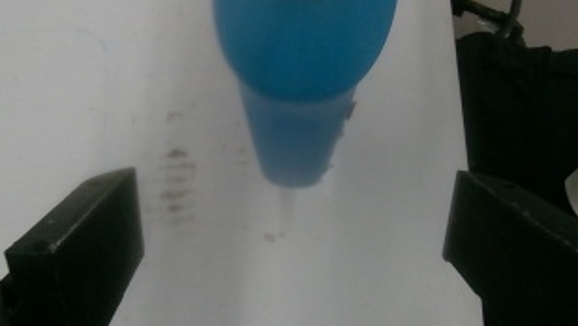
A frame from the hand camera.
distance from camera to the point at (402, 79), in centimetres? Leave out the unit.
36.0
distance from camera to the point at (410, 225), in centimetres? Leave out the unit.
33.6
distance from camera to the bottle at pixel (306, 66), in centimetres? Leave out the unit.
11.1
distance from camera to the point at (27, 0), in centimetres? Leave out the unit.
35.5
